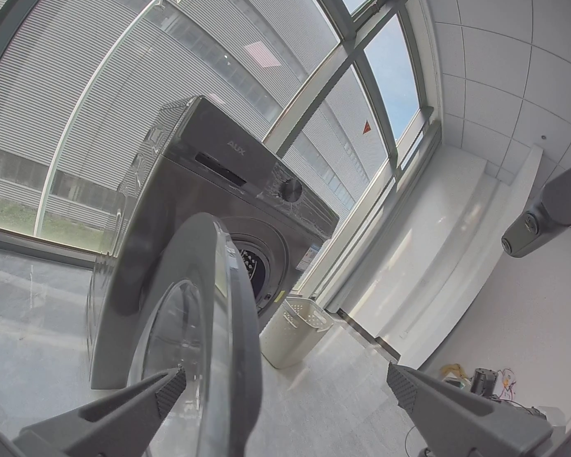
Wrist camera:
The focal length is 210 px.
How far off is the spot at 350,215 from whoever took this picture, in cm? Approx. 243.2 centimeters
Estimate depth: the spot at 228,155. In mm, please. Approx. 391 millimeters
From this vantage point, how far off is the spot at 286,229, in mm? Approx. 600 millimeters
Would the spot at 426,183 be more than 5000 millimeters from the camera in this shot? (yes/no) No
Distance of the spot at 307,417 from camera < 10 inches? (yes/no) No
